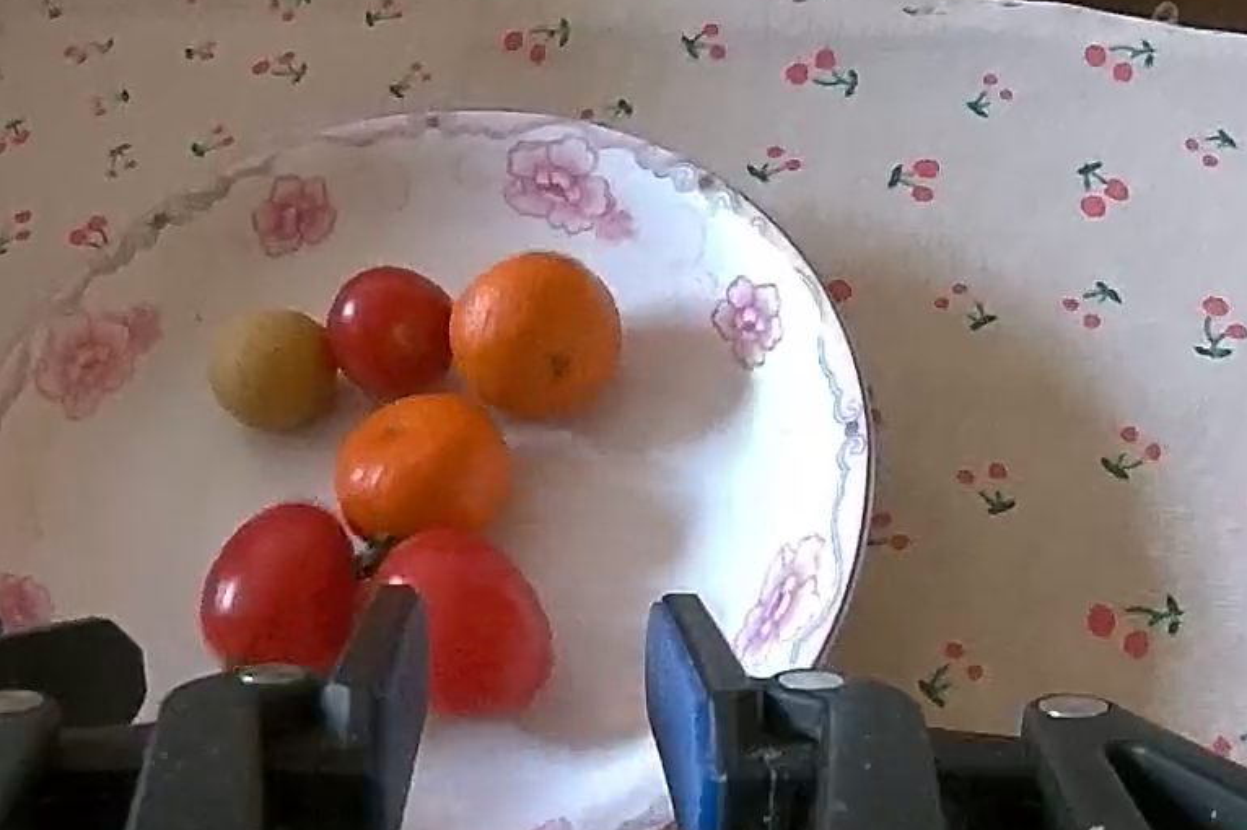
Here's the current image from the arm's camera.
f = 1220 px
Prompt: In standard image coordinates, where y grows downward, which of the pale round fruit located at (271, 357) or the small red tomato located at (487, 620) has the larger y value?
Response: the small red tomato

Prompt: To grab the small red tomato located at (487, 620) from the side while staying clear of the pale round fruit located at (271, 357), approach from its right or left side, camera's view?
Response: right

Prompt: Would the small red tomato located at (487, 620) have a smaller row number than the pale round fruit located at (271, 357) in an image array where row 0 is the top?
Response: no

